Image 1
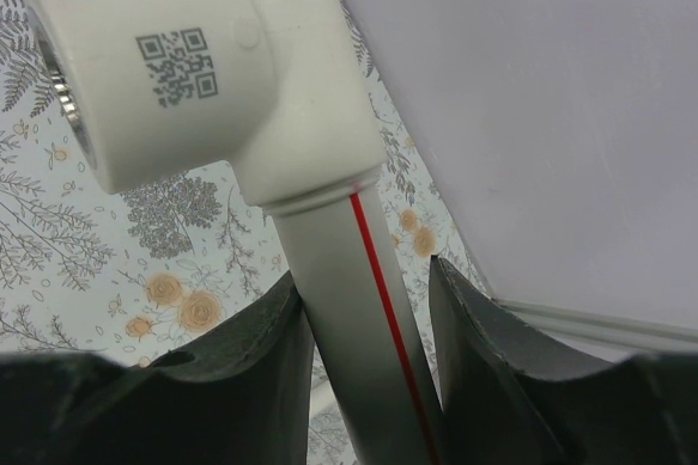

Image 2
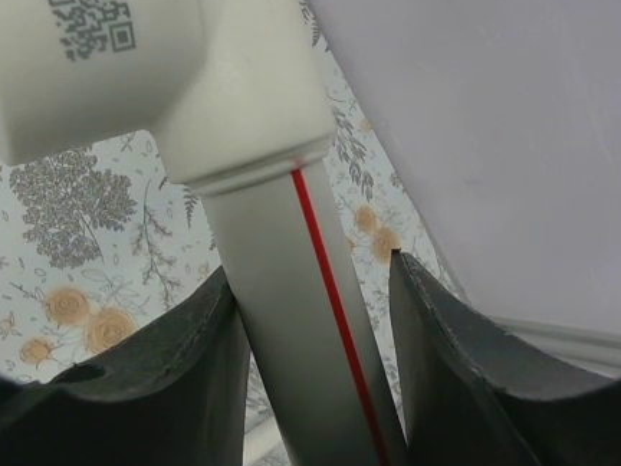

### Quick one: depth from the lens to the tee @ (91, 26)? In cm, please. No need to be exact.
8 centimeters

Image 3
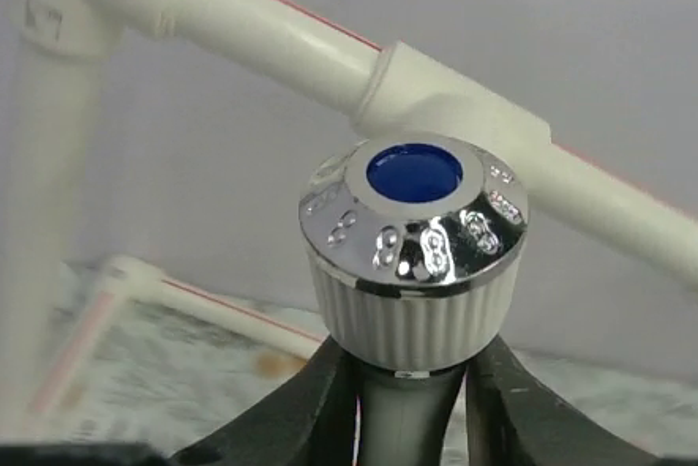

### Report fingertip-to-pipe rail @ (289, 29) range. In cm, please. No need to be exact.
10 centimeters

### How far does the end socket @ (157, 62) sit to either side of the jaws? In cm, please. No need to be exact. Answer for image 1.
left: 3 centimeters

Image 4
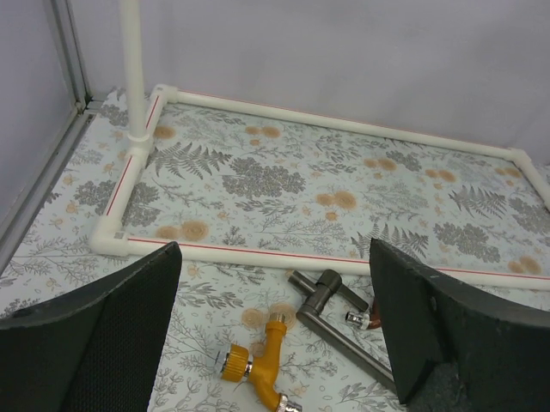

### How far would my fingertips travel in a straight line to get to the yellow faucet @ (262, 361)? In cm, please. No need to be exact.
28 centimeters

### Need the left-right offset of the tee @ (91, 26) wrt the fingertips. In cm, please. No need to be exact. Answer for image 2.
left: 3 centimeters

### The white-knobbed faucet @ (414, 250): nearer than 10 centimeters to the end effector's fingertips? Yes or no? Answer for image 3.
yes

